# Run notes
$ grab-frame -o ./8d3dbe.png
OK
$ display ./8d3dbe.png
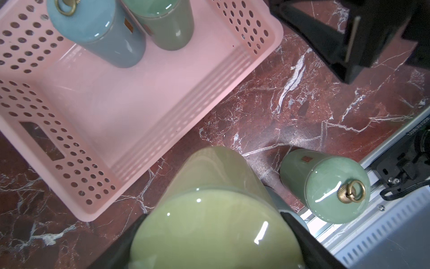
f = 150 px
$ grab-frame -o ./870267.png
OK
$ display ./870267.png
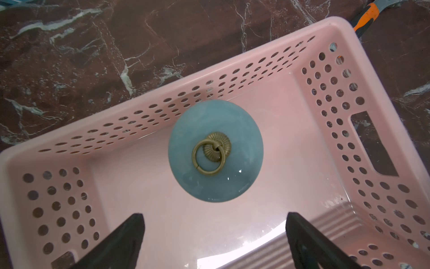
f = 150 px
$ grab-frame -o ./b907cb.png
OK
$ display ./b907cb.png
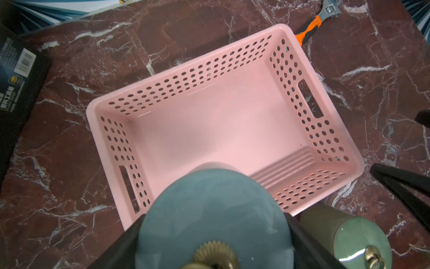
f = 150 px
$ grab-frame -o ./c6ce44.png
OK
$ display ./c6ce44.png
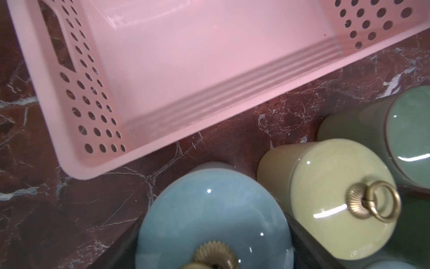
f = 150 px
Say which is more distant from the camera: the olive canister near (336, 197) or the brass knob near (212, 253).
olive canister

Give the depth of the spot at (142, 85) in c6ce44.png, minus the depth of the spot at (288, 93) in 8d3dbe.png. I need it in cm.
-7.3

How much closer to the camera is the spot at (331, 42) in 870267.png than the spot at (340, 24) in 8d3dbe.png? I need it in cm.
10.1

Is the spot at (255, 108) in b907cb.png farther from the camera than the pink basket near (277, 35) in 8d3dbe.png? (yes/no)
yes

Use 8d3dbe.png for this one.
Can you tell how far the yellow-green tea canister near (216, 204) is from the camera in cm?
6.3

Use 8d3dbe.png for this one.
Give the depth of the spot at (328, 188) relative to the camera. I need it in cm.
18.2

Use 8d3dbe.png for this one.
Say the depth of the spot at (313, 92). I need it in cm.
26.6

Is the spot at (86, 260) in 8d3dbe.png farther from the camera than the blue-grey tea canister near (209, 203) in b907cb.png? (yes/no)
yes

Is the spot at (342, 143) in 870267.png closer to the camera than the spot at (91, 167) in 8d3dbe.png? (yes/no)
yes

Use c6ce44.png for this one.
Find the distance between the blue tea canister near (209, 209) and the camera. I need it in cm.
7.2

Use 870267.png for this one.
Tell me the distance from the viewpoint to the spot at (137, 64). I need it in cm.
22.1

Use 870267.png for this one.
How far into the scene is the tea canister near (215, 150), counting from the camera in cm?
11.3

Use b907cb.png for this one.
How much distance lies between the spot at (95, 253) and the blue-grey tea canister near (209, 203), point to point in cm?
31.7

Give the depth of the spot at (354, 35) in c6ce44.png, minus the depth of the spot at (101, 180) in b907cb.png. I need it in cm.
-7.9

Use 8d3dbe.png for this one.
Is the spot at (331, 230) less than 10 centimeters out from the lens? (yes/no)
no

